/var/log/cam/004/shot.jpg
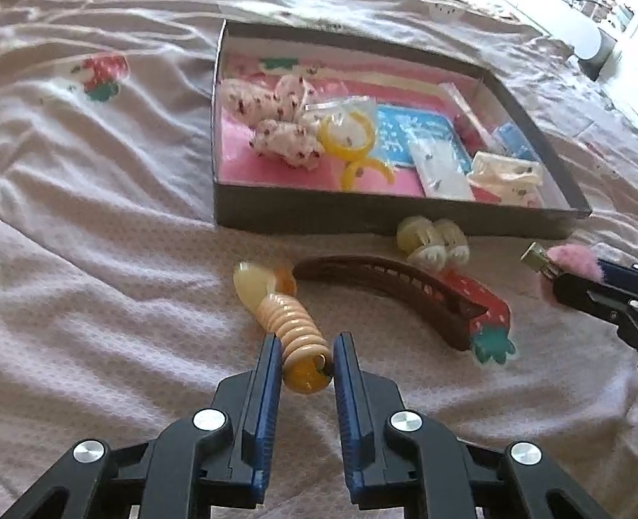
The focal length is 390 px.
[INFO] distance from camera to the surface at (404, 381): 18.5cm
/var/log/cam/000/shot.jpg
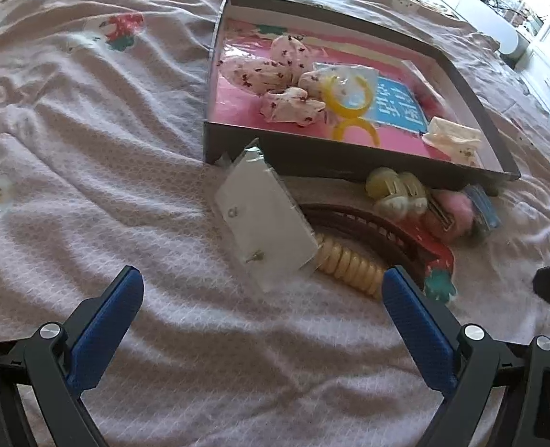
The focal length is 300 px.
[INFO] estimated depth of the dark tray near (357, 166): 18.7cm
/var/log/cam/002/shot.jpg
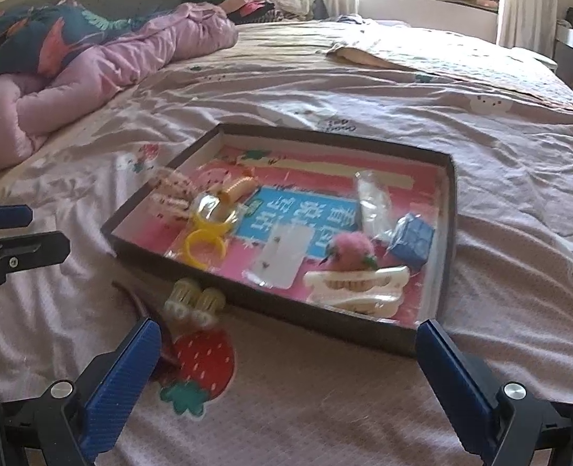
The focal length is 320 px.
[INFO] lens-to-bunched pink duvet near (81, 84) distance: 65.7cm
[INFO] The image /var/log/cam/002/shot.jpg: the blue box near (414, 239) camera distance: 24.1cm
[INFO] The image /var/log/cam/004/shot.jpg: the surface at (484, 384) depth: 19.4cm
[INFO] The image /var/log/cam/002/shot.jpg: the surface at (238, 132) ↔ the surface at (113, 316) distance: 28.4cm
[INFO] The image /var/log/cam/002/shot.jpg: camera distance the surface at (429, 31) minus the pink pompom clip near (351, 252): 102.7cm
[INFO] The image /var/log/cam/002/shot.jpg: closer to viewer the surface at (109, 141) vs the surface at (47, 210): the surface at (47, 210)
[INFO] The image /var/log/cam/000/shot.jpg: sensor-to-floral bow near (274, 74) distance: 20.3cm
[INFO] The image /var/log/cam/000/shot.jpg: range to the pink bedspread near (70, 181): 14.2cm
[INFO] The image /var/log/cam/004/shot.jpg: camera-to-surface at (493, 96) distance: 38.9cm
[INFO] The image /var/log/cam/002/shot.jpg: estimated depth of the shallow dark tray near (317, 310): 20.0cm
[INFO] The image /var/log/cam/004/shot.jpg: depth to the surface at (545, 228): 27.6cm
